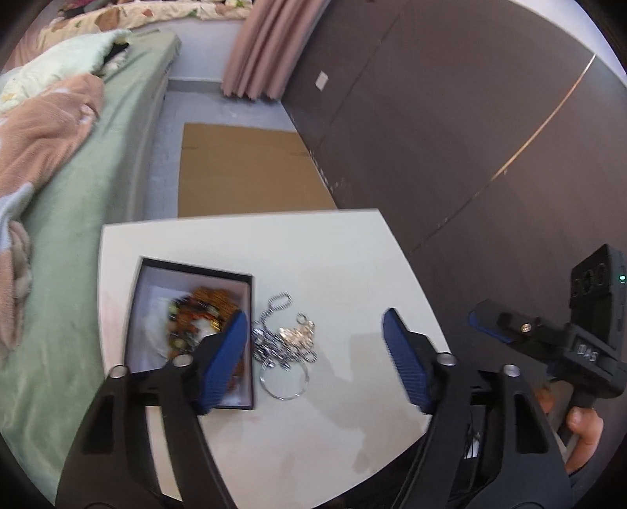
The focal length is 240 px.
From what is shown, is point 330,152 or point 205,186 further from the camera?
point 330,152

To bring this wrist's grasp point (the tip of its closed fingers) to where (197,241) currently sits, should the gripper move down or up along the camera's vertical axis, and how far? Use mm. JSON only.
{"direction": "up", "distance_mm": 46}

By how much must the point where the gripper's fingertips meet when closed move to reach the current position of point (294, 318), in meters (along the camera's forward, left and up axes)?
(0.134, 0.021, -0.041)

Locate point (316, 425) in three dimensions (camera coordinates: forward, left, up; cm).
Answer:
(20.3, -0.2, -18.2)

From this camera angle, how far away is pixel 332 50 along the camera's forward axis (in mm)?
989

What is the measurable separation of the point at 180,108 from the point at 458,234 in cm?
152.6

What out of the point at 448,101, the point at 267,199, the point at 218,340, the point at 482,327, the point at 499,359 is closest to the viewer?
the point at 218,340

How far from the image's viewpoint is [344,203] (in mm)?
1071

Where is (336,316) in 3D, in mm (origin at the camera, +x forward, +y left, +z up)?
(288, -28, -81)

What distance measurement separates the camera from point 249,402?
0.159m

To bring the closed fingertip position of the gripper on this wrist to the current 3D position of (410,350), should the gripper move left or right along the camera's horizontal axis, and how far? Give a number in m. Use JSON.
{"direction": "right", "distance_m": 0.037}

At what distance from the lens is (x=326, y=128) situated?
1125 mm

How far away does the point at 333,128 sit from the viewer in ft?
3.530

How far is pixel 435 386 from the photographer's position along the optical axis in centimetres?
6.4

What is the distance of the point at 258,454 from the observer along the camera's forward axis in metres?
0.164

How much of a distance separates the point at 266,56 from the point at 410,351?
159.9 cm

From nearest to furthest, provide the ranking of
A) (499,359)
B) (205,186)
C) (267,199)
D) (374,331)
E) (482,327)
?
1. (482,327)
2. (374,331)
3. (499,359)
4. (205,186)
5. (267,199)

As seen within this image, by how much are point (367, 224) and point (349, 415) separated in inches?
11.74

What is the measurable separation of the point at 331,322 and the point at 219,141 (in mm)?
1110

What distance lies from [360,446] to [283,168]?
44.48 inches

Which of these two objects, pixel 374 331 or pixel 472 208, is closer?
pixel 374 331

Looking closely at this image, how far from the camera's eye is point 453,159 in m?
0.609

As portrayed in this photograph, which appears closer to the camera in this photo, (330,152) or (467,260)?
(467,260)

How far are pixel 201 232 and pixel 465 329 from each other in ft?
2.454

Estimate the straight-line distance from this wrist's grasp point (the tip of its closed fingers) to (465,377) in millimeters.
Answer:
87

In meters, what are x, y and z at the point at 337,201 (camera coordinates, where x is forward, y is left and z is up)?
(1.112, -0.110, 0.234)

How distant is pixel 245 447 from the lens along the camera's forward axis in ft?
0.540
